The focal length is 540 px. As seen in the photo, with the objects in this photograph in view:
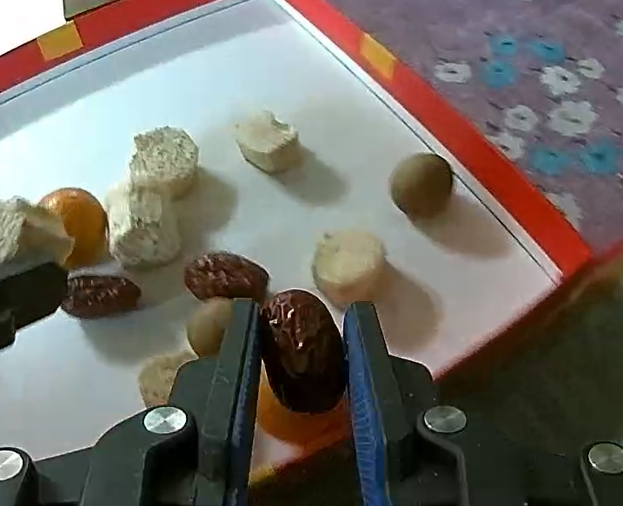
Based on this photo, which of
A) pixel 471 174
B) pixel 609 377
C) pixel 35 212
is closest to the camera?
pixel 35 212

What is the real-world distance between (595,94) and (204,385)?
25.4cm

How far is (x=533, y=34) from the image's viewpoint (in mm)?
277

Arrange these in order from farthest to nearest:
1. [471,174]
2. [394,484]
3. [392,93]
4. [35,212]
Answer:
[392,93]
[471,174]
[35,212]
[394,484]

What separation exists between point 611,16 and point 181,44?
0.28 meters

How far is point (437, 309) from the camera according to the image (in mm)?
187

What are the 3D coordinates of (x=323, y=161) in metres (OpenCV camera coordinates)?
(0.005, -0.039, 0.226)

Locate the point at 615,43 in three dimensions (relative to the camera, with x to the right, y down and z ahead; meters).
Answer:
(0.188, -0.121, 0.271)

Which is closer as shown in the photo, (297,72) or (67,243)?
(67,243)

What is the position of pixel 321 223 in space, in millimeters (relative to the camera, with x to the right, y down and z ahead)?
(4, -11, 208)

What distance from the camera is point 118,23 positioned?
0.28 meters

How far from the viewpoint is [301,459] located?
13.8 cm

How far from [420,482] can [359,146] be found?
0.572 feet

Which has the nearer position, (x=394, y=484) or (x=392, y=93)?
(x=394, y=484)

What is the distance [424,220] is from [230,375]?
0.13 meters

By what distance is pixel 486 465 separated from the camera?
0.07 m

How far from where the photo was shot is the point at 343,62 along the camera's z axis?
26.0 cm

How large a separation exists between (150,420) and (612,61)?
304 mm

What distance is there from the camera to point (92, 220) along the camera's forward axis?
187 millimetres

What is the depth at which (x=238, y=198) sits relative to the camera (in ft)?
0.71

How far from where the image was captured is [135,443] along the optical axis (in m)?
0.07

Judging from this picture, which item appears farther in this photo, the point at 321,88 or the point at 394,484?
the point at 321,88

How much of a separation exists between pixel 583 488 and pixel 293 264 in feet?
0.47
